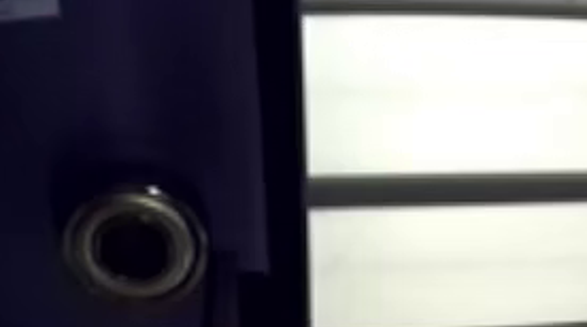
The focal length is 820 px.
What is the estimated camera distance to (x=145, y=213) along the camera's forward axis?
0.182m

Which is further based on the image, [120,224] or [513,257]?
[513,257]

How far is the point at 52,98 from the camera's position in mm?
176

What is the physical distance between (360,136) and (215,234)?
0.137 ft

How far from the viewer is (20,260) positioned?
0.640 feet

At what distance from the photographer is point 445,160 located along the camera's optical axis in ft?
0.647

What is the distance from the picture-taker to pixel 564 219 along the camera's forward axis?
20.9 cm

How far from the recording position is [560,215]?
8.19 inches

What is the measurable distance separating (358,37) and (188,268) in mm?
66

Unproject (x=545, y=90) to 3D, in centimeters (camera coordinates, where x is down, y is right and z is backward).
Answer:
(-1.8, 6.1, -19.0)

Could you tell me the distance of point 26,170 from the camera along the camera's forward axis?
0.184 m

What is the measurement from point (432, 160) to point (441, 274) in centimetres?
3.5

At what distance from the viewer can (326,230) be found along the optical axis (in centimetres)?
20.5

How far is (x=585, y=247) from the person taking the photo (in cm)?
21.3

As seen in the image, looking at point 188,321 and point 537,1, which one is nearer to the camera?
point 537,1

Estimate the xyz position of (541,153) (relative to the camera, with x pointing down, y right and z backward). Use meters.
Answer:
(-0.003, 0.062, -0.198)

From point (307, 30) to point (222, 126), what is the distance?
29 mm

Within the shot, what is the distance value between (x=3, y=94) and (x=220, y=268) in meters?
0.063

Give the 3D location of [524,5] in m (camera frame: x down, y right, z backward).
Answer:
(-0.037, 0.054, -0.184)

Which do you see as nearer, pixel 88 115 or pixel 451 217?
pixel 88 115

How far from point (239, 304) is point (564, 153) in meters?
0.096
